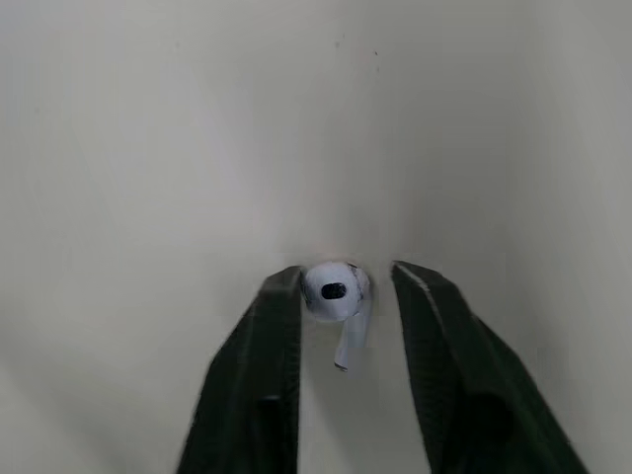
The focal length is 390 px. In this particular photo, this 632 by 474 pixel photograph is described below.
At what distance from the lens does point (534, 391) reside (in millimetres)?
63

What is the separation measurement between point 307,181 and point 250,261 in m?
0.029

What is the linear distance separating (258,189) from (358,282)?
39mm

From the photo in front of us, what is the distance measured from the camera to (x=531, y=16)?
9.5cm

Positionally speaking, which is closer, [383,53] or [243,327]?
[243,327]

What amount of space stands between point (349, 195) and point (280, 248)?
0.025 metres

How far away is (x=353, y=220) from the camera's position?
11.0 centimetres

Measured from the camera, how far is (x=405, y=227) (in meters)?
0.110

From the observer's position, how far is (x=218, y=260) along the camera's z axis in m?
0.117

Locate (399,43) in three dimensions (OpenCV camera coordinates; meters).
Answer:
(0.021, -0.050, 0.099)

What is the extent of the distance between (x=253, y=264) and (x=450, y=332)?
0.065m

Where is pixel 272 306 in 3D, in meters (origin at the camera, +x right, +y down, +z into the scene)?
(-0.009, 0.013, 0.075)

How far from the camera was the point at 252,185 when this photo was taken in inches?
4.35

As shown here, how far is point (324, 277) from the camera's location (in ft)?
0.358

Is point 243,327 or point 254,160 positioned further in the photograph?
point 254,160

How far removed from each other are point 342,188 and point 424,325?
4.8 cm

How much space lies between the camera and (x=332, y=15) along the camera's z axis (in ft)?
0.321

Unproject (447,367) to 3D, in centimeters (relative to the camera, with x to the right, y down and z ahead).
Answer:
(2.2, 2.2, 6.4)

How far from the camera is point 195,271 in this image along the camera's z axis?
119 mm

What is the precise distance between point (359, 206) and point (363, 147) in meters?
0.016
